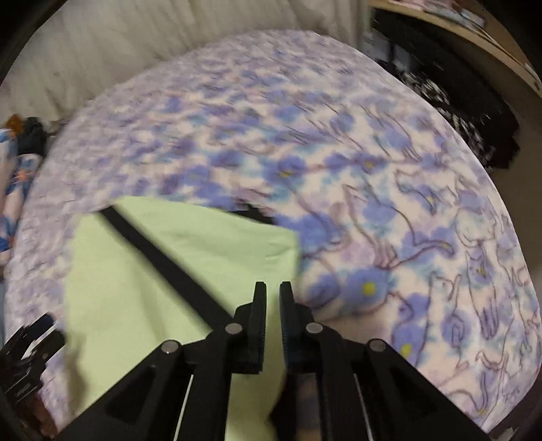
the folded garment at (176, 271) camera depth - 0.168 m.
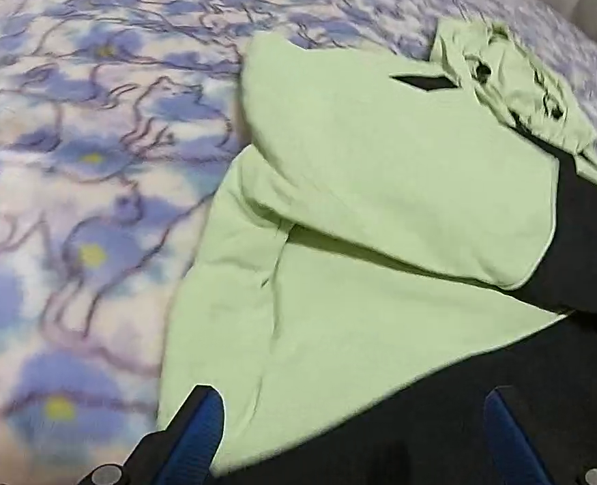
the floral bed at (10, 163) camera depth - 0.198 m.
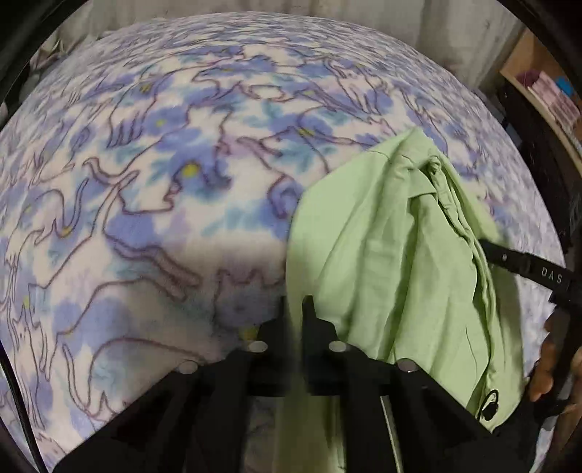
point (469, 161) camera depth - 0.205 m.
